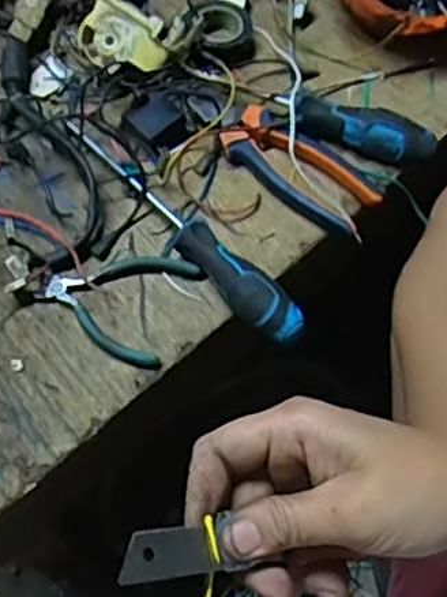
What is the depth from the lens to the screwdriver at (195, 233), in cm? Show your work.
Opposite edges: (65, 123), (303, 329)
Physical size parallel to the image plane ≈ 23.2 cm
Size in the image = √((303 − 65)² + (329 − 123)²) = 315 px
Focal length ≈ 760 px
Distance from the camera = focal length × physical size ÷ size in the image = 760 × 23.2 ÷ 315 = 56.0 cm
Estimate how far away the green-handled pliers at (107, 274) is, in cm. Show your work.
Opposite edges: (38, 299), (159, 358)
Physical size parallel to the image plane ≈ 9.6 cm
Size in the image = √((159 − 38)² + (358 − 299)²) = 135 px
Distance from the camera = focal length × physical size ÷ size in the image = 760 × 9.6 ÷ 135 = 54.0 cm
